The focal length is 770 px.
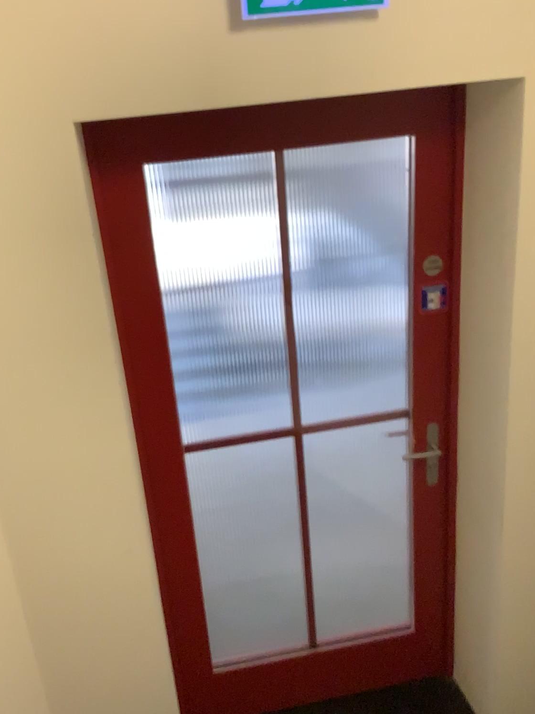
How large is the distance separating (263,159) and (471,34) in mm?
612

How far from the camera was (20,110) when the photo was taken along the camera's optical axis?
1627mm

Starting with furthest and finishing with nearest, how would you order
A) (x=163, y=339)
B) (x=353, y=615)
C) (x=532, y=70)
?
1. (x=353, y=615)
2. (x=163, y=339)
3. (x=532, y=70)

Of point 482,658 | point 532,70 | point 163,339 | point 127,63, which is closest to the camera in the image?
point 127,63

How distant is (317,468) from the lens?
371 cm

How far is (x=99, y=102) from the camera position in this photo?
1647 millimetres

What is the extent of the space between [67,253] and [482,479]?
1.39 meters

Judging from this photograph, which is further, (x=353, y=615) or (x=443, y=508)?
(x=353, y=615)

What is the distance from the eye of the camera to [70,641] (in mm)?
2114

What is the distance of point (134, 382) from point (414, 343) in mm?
854

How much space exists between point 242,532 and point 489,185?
2318 millimetres

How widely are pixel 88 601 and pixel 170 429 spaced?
1.83 feet

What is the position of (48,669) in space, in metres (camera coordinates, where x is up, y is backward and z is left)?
(-0.88, -2.13, 0.61)

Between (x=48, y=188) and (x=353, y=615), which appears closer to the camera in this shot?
(x=48, y=188)

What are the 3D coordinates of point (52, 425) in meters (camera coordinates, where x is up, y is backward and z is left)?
(-0.17, -1.88, 0.53)

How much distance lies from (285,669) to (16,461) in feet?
4.57

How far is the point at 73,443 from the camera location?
6.27 ft

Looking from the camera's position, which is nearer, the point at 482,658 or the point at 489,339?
the point at 489,339

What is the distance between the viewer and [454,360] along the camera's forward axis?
7.89 feet

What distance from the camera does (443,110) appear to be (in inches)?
84.0

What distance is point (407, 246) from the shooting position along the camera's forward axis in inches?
90.7

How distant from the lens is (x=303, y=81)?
1720 mm

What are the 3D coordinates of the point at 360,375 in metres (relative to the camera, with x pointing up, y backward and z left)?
(-0.09, -3.56, -0.43)
